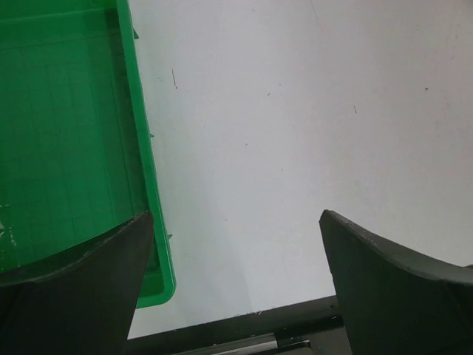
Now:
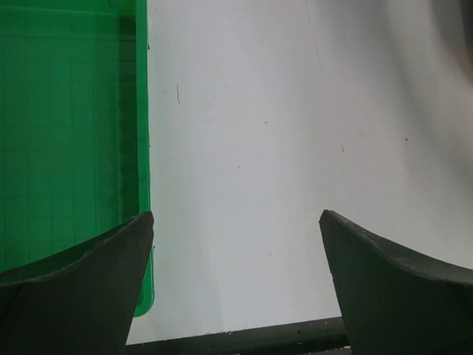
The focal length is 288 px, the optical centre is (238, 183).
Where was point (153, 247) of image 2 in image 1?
[169, 237]
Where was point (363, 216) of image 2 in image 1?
[387, 178]
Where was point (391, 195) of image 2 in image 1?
[416, 152]
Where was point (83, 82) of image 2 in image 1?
[80, 83]
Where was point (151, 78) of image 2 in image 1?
[145, 68]
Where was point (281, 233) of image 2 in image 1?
[299, 207]
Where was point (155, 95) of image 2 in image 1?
[152, 84]
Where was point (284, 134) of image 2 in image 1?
[290, 103]
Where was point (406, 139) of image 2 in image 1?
[426, 88]
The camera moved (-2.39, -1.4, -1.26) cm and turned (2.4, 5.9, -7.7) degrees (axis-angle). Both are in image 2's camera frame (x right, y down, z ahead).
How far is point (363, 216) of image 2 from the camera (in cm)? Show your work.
Same point in image 1: (387, 178)
Lens distortion: small
Without the rotation = (387, 178) rotated by (-2.4, -5.9, 7.7) degrees = (350, 207)
Disparity in x = 350 - 363 = -13 px
Pixels from centre = 350 - 238 = 112 px
Depth = (focal length * move right - pixels from centre * move ahead) / disparity = (288 * (-2.39) - 112 * (-1.26)) / (-13) = (-688.32 - (-141.12)) / (-13) = -547.2 / (-13) = 42.1 cm
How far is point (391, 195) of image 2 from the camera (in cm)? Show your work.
Same point in image 1: (416, 152)
Lens distortion: small
Without the rotation = (416, 152) rotated by (-2.4, -5.9, 7.7) degrees = (379, 186)
Disparity in x = 379 - 391 = -12 px
Pixels from centre = 379 - 238 = 141 px
Depth = (focal length * move right - pixels from centre * move ahead) / disparity = (288 * (-2.39) - 141 * (-1.26)) / (-12) = (-688.32 - (-177.66)) / (-12) = -510.66 / (-12) = 42.6 cm
